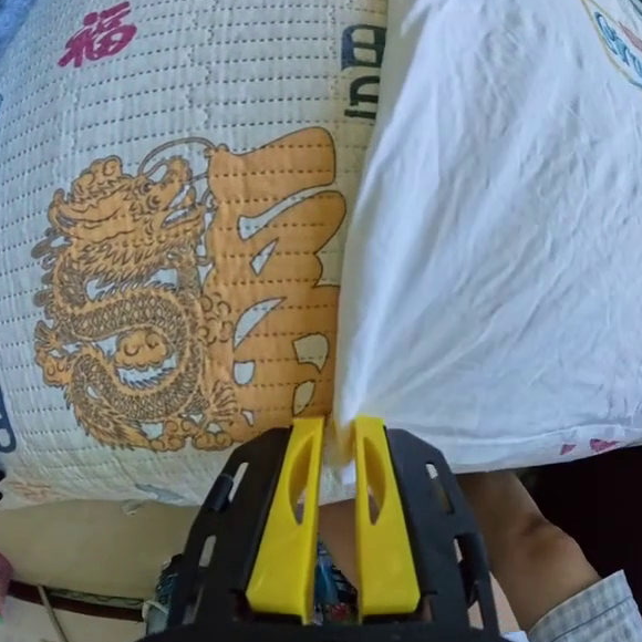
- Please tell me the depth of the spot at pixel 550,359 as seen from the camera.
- 185 mm.
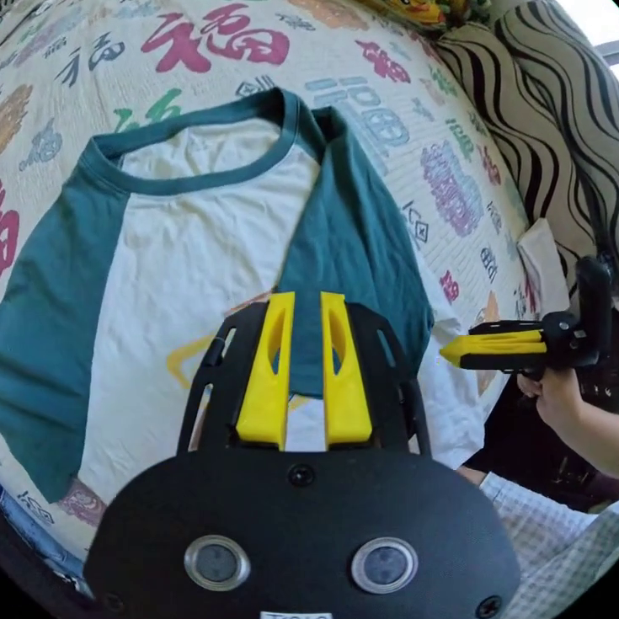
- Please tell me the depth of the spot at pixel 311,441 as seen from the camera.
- 228 mm.
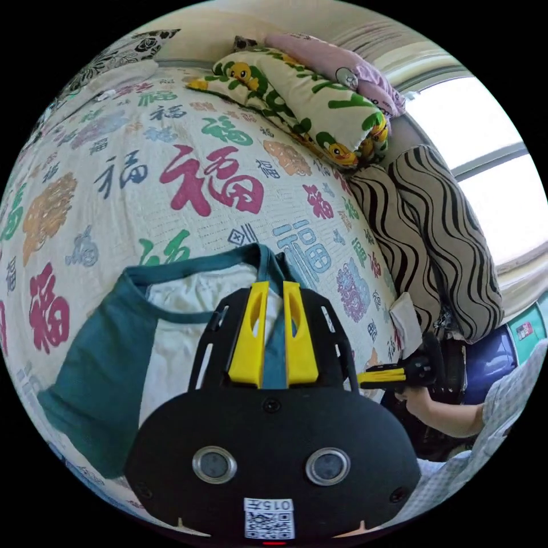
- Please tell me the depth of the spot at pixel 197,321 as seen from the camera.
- 187 mm.
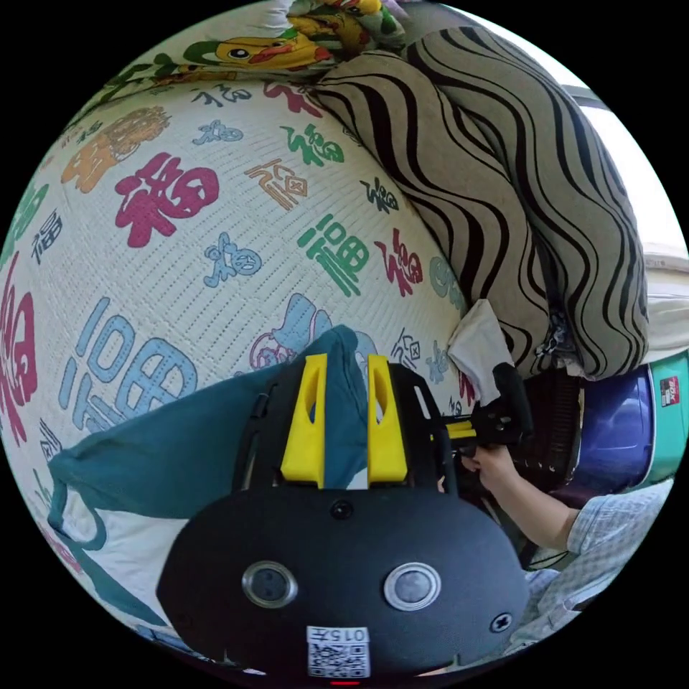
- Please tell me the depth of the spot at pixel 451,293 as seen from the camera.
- 428 mm.
